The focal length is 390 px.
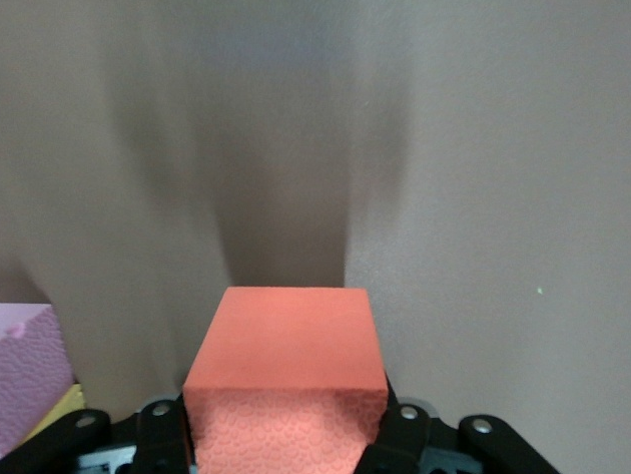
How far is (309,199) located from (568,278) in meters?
0.149

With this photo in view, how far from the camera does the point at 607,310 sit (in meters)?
0.217

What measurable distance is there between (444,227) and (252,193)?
10.3 cm

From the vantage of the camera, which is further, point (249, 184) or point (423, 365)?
point (423, 365)

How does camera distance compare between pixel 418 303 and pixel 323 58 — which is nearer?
pixel 323 58

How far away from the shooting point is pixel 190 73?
188mm

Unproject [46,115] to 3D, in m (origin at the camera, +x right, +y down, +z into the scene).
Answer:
(-0.137, -0.062, 0.198)

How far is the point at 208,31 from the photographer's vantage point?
18.1 cm

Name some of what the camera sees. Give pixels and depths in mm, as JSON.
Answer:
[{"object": "orange block", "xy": [286, 381], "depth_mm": 118}]

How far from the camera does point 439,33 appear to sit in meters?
0.177

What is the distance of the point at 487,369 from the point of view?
0.765 ft

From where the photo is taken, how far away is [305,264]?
217mm

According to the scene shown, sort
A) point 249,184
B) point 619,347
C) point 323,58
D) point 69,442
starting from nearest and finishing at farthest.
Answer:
point 69,442
point 323,58
point 249,184
point 619,347

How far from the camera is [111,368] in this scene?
0.811 feet

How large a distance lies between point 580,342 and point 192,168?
24.1cm

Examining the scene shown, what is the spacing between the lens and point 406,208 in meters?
0.204

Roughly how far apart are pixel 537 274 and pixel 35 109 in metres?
0.278

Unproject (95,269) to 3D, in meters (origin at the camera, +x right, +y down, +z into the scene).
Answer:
(-0.128, 0.019, 0.225)
